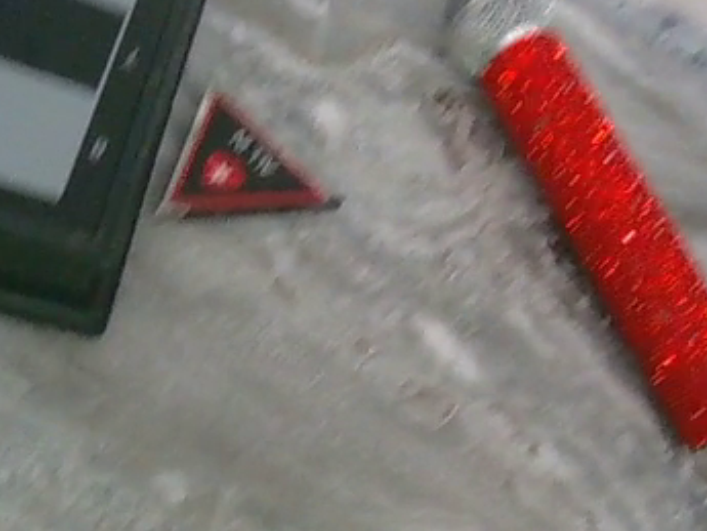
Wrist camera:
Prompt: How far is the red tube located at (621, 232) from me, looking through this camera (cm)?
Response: 31.9 cm

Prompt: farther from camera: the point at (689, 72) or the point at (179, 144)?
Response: The point at (689, 72)

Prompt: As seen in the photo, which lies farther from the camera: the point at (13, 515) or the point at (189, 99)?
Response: The point at (189, 99)

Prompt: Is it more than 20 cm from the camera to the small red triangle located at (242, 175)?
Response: Yes

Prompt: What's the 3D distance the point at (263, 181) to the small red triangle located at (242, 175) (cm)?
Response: 0.8 cm

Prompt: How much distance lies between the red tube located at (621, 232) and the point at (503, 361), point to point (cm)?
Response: 7.2 cm

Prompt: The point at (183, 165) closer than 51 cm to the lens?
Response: Yes

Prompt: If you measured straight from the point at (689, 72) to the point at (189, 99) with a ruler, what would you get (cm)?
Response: 30.2 cm

